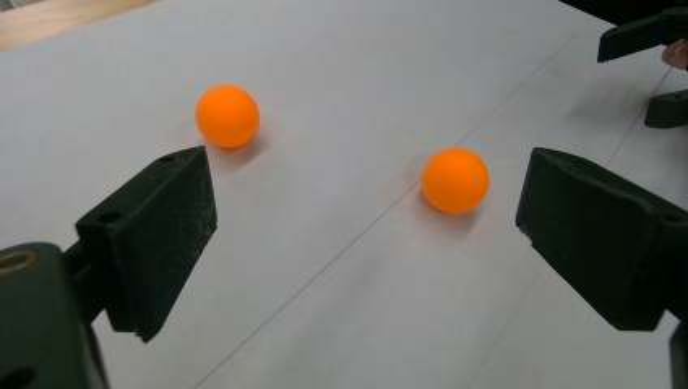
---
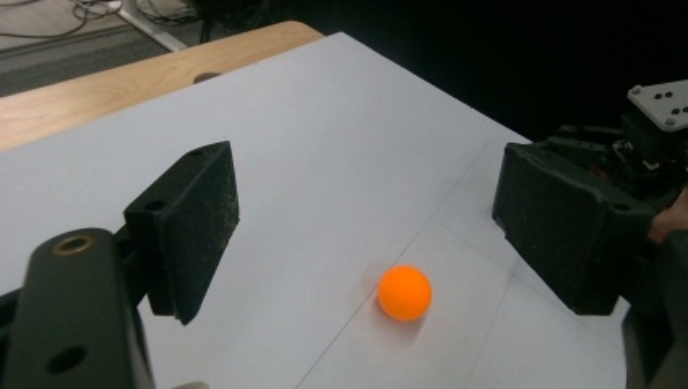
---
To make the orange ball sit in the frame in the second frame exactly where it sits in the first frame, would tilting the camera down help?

yes

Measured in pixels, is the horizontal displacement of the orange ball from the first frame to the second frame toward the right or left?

right

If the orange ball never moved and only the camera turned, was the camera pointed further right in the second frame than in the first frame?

no

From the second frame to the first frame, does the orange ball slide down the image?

no

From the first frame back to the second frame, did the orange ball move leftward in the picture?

no

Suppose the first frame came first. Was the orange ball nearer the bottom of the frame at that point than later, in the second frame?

no

